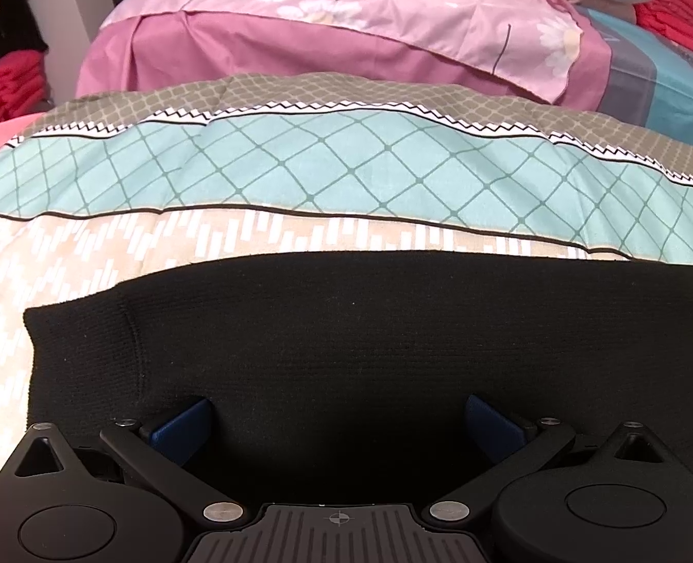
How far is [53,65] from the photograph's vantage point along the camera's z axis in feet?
3.73

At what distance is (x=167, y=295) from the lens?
0.497ft

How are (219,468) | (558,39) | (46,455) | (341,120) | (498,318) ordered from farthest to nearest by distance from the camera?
(558,39) > (341,120) > (498,318) > (219,468) > (46,455)

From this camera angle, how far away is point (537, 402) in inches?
5.14

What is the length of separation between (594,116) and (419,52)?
1.348 ft

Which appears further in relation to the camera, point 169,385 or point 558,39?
point 558,39

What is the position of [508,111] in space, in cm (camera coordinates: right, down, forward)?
(11.4, -12.1, 23.4)

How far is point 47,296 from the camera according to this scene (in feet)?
0.54

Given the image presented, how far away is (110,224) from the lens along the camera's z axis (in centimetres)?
18.4

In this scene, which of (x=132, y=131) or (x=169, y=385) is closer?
(x=169, y=385)

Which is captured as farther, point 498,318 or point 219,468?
point 498,318

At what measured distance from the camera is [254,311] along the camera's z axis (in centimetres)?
14.8

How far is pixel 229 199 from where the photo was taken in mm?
184

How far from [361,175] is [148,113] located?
0.18 meters

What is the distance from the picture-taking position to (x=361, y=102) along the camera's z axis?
22.8 cm

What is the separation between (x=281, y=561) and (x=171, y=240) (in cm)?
16.1

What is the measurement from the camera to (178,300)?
0.15 meters

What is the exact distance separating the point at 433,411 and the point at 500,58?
2.114 feet

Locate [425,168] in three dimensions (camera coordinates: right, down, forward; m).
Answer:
(0.042, -0.060, 0.194)

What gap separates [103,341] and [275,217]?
0.10 meters

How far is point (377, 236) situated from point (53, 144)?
0.874 ft

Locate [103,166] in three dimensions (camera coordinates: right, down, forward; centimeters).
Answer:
(-15.9, -7.9, 20.9)

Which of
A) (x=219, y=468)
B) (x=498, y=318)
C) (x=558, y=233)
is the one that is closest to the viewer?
(x=219, y=468)
